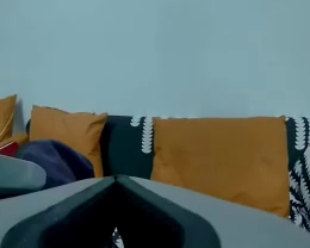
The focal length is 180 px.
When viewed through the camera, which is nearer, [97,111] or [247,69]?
[247,69]

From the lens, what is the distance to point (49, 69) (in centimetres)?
94.1

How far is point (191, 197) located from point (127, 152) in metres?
0.843

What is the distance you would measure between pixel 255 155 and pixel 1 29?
171.2cm

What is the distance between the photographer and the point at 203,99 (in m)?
0.824

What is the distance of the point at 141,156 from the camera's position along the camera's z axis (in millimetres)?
896

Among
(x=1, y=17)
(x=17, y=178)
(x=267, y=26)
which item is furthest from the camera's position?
(x=1, y=17)

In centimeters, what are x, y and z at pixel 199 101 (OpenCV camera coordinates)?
(20.6, -9.7, 83.2)

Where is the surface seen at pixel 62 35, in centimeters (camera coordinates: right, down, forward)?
(-51.6, -49.7, 84.4)

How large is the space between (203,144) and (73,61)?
787 millimetres

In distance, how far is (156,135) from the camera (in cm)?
77.4

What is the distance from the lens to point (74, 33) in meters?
0.825

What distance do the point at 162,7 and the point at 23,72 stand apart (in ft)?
3.327

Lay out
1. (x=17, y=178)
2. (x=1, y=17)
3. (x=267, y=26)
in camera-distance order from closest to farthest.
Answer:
(x=17, y=178)
(x=267, y=26)
(x=1, y=17)

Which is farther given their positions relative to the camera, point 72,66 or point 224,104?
point 72,66

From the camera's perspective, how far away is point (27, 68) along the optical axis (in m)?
0.975

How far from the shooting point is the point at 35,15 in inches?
32.49

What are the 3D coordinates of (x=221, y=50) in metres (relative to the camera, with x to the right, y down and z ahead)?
(0.294, -0.303, 0.730)

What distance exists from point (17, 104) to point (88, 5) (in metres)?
0.924

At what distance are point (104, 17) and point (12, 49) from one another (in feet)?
2.582

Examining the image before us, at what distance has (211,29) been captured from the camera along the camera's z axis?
2.311 feet

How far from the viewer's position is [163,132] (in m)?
0.749

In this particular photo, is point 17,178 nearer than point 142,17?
Yes
